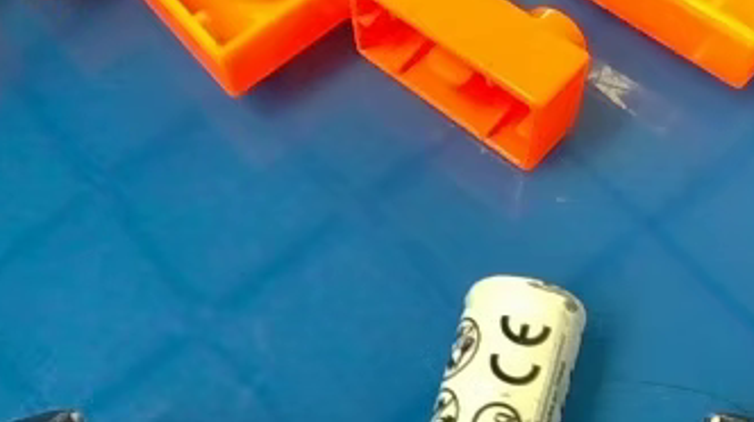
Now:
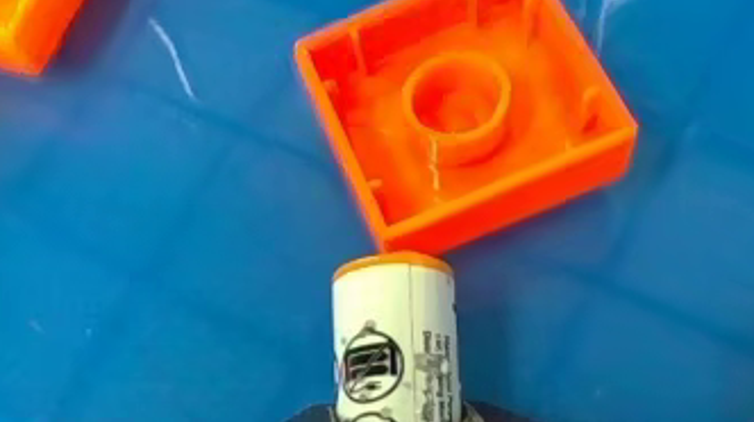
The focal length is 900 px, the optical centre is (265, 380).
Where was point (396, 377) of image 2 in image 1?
moved
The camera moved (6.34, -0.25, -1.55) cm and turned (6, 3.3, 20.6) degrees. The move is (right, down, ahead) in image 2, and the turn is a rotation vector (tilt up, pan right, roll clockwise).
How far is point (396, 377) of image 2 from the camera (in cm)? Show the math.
In image 1: it moved, so can't triangulate
Depth ~ 9.5 cm
